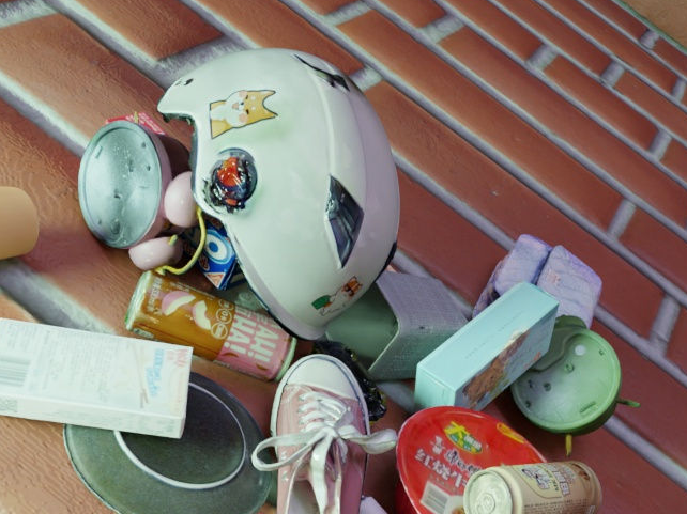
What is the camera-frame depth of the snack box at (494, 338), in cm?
99.0
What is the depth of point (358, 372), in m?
0.926
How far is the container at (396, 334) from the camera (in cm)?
100.2
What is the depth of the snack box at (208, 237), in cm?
99.5
